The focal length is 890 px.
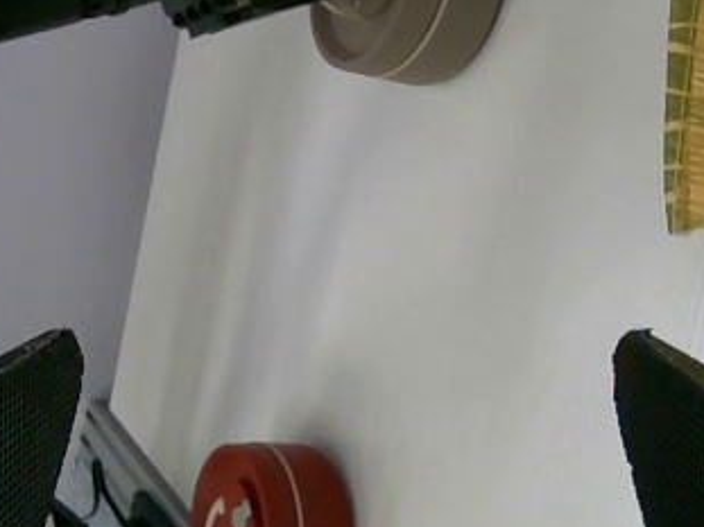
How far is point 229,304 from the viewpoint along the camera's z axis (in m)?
0.748

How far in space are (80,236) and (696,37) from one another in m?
0.781

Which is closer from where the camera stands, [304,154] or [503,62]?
[503,62]

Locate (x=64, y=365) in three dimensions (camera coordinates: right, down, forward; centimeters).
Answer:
(-4.5, 1.6, 14.0)

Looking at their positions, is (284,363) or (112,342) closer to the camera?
(284,363)

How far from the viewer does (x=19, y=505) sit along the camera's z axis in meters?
0.122

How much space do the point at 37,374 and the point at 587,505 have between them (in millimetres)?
333

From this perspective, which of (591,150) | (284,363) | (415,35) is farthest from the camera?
(284,363)

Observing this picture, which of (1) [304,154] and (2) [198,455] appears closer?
(1) [304,154]

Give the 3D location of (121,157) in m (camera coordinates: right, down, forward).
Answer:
(-0.258, -0.119, 0.990)

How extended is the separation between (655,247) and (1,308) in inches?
30.37

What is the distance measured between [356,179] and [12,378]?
0.488 metres

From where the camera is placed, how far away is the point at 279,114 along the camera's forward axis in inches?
27.86

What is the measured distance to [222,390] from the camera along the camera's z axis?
0.739 meters

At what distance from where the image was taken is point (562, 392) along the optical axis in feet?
1.402

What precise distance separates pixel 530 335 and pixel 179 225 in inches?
19.34

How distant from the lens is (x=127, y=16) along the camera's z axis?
957 mm

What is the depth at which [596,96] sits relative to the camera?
1.398 ft

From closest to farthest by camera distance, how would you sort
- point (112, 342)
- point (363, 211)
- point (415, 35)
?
point (415, 35), point (363, 211), point (112, 342)

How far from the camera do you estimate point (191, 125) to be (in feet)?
2.823

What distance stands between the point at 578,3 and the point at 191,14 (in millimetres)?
200

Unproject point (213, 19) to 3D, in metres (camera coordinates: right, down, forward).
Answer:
(-0.071, -0.126, 0.453)

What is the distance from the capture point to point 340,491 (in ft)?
1.864
